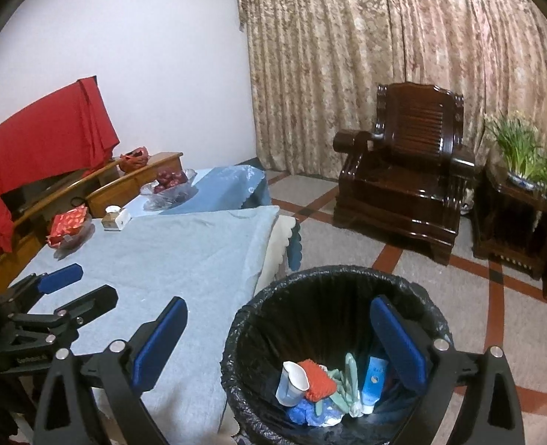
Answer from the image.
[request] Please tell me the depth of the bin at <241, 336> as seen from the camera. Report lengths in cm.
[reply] Maybe 31.0 centimeters.
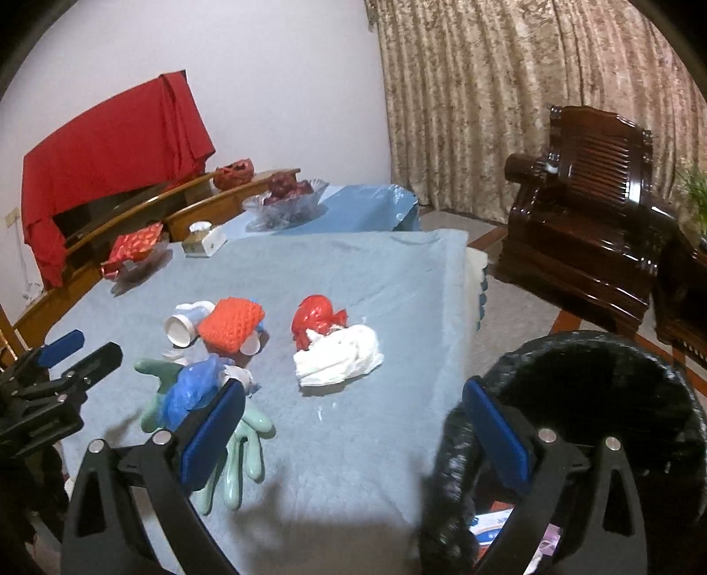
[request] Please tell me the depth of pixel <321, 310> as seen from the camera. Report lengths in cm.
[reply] Maybe 30.9 centimeters.
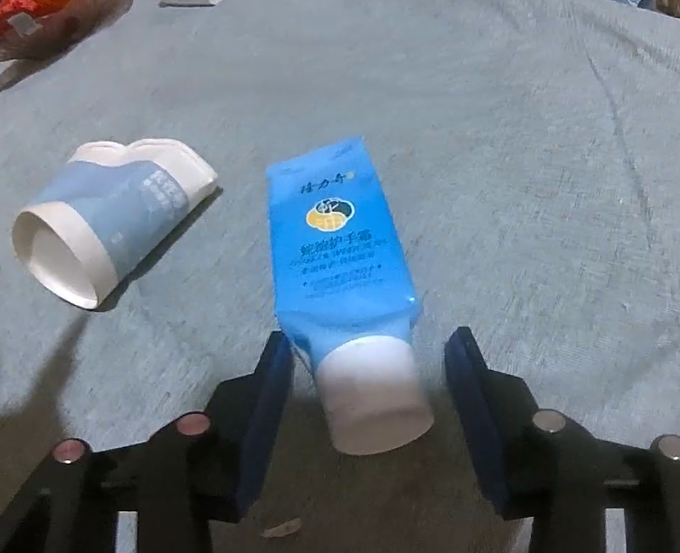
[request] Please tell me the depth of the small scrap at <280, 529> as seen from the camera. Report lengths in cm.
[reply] Maybe 10.9 centimeters.
